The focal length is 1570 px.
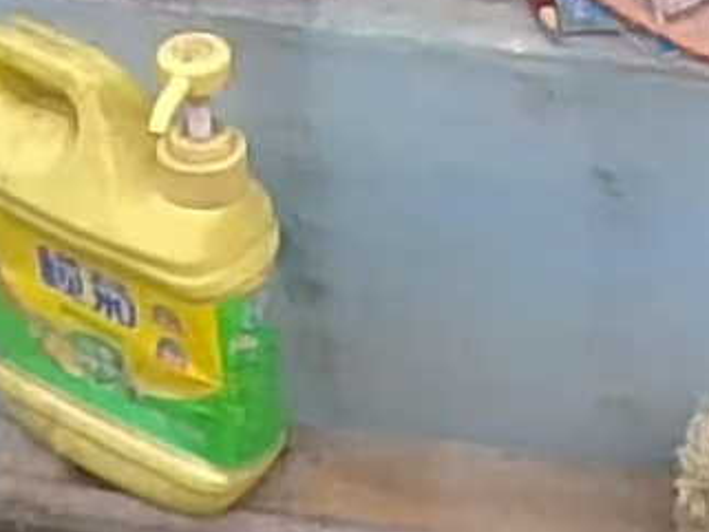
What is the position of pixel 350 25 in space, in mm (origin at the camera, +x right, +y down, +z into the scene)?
(-2, -100, 651)

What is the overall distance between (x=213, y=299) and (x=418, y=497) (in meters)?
0.160

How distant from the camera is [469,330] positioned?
29.41 inches

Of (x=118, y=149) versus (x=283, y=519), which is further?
(x=283, y=519)

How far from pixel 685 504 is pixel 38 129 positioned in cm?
31.9

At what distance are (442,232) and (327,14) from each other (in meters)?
0.117

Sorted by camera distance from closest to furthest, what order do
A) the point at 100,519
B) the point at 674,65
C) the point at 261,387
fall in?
the point at 674,65 < the point at 261,387 < the point at 100,519

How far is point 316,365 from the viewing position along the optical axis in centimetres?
79.5

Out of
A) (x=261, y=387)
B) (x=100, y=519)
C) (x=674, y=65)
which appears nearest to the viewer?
(x=674, y=65)

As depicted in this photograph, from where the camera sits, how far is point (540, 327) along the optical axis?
2.411 ft

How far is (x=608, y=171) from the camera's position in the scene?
2.149ft

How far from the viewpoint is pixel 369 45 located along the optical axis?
2.129ft

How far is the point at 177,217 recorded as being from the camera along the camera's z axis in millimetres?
626

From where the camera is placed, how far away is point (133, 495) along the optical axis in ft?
2.401

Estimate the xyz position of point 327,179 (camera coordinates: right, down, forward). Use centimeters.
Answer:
(-1.2, -3.9, 70.8)

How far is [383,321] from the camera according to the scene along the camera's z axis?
30.00 inches

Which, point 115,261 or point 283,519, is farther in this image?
point 283,519

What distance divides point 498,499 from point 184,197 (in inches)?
8.71

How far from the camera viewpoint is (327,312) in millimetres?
782

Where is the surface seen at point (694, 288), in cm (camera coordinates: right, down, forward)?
(15.4, 1.0, 70.2)

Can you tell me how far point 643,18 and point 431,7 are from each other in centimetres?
8.8

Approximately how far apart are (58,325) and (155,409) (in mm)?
58
